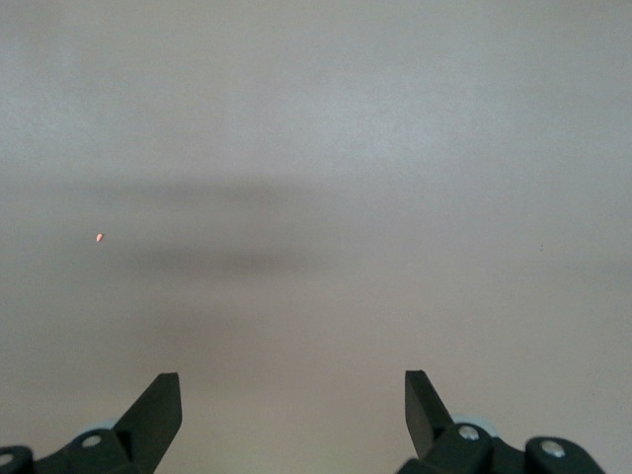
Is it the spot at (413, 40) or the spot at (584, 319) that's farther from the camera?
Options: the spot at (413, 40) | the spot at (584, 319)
the spot at (584, 319)
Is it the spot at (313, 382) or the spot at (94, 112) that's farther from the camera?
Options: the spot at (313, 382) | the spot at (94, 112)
the spot at (313, 382)
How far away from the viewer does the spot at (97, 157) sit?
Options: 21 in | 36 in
21 in
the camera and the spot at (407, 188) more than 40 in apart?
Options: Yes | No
No
